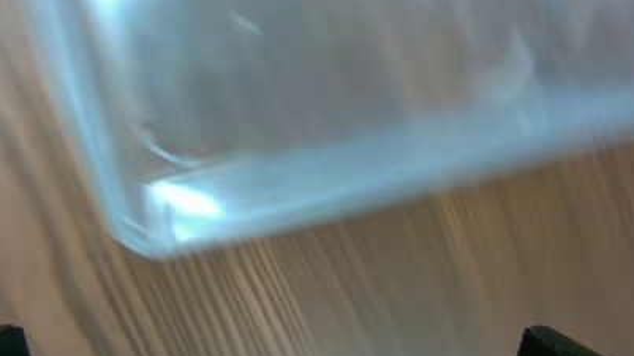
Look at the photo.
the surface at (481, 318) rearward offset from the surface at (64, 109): 5 inches
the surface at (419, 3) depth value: 13 inches
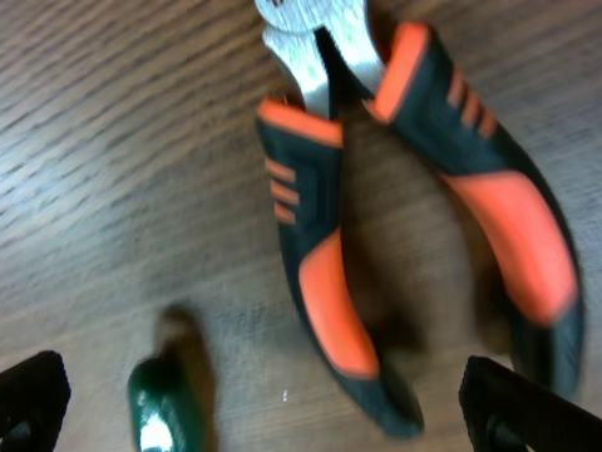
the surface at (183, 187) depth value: 4 inches
